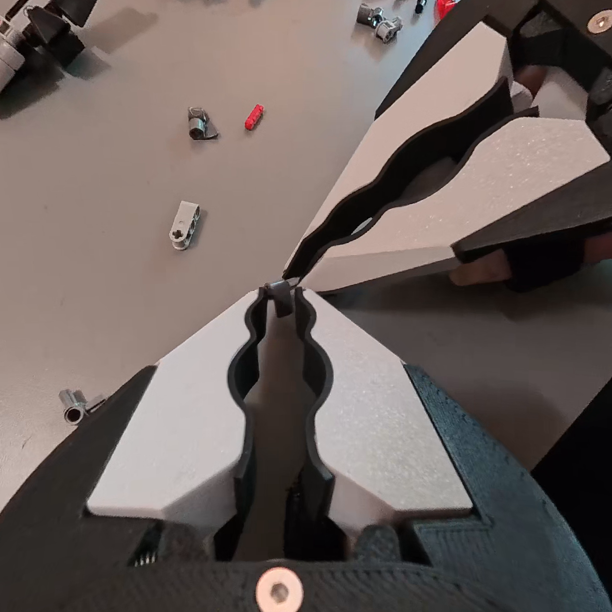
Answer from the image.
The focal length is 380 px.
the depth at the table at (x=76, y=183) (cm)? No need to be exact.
About 18cm.
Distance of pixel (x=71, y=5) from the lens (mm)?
About 196mm.
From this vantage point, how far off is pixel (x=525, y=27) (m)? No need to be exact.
About 0.12m.
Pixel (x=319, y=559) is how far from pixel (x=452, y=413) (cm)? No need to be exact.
About 9cm.
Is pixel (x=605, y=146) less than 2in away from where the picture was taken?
No.
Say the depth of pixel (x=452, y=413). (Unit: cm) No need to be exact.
About 8cm.
